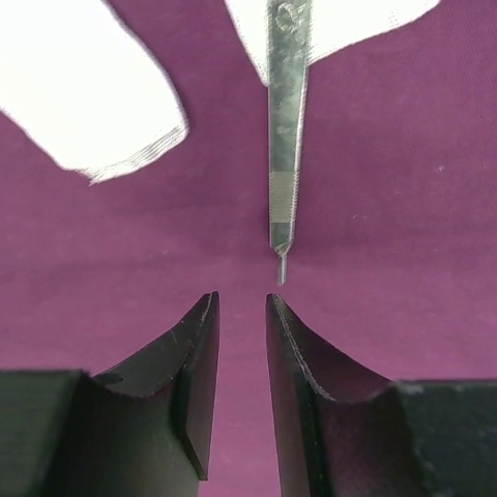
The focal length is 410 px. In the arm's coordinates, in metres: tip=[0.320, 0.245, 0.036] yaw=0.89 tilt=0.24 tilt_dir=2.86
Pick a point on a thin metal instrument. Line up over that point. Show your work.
Thin metal instrument: pixel (289, 16)
Where the gripper would land: (247, 265)
Error right in the picture: about 0.012 m
Error up in the picture: about 0.090 m
Picture right, in the arm's axes = (cos(yaw), sin(yaw)) = (cos(0.89), sin(0.89)) = (0.629, 0.777)
Picture up, in the arm's axes = (-sin(yaw), cos(yaw)) = (-0.777, 0.629)
Move = error right * picture right + error up * picture up = 0.012 * (0.629, 0.777) + 0.090 * (-0.777, 0.629) = (-0.062, 0.066) m
New position = tip + move = (0.320, 0.245) + (-0.062, 0.066) = (0.258, 0.311) m
Length of the move = sqrt((-0.062)^2 + 0.066^2) = 0.091 m
Lined up to begin with (within 0.02 m)? 0.091 >= 0.02, so no
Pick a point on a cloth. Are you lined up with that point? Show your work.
Cloth: pixel (58, 64)
Where the gripper would land: (247, 265)
Error right in the picture: about -0.056 m
Error up in the picture: about 0.077 m
Picture right, in the arm's axes = (cos(yaw), sin(yaw)) = (cos(0.89), sin(0.89)) = (0.629, 0.777)
Picture up, in the arm's axes = (-sin(yaw), cos(yaw)) = (-0.777, 0.629)
Move = error right * picture right + error up * picture up = -0.056 * (0.629, 0.777) + 0.077 * (-0.777, 0.629) = (-0.095, 0.005) m
New position = tip + move = (0.320, 0.245) + (-0.095, 0.005) = (0.225, 0.250) m
Length of the move = sqrt((-0.095)^2 + 0.005^2) = 0.095 m
Lined up (within 0.02 m)? 0.095 >= 0.02, so no
